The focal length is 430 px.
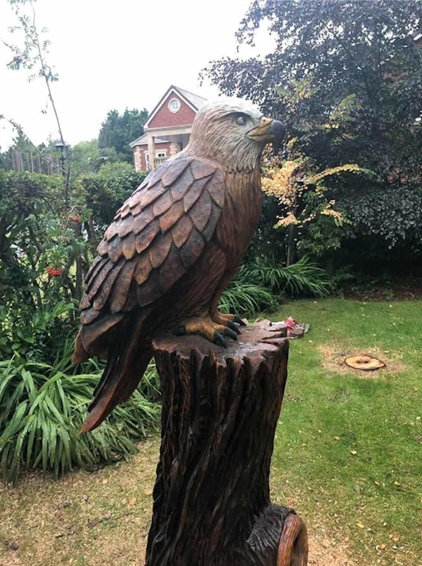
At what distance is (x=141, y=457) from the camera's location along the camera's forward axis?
304cm

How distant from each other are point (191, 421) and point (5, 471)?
204cm

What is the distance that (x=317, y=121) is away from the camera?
6.34 meters

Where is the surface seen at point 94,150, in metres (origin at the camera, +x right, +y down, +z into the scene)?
(-1.25, -1.43, 4.59)

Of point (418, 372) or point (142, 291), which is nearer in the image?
point (142, 291)

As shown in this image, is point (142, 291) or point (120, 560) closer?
point (142, 291)

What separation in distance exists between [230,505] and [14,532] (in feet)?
5.53

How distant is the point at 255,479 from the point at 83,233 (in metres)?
3.93

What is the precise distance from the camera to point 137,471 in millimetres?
2914

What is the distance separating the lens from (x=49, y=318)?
11.2 ft

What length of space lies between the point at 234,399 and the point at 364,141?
637cm

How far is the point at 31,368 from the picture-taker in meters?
3.49

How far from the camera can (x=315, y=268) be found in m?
7.14

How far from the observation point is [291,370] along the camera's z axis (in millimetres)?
4344

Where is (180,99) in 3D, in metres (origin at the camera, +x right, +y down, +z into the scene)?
(-1.16, -7.05, 16.38)

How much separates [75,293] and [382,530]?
10.7 feet

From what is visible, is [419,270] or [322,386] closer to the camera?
[322,386]

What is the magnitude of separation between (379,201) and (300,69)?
2436 mm

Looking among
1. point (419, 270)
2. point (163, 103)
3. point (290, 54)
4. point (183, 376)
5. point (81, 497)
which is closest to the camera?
point (183, 376)

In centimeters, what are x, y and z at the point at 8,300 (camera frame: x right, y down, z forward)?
(-178, 15, 374)

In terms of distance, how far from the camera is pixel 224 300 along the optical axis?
219 inches

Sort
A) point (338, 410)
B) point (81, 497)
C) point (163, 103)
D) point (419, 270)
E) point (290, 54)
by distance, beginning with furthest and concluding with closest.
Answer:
point (163, 103), point (419, 270), point (290, 54), point (338, 410), point (81, 497)

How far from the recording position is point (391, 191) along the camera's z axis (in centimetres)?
660
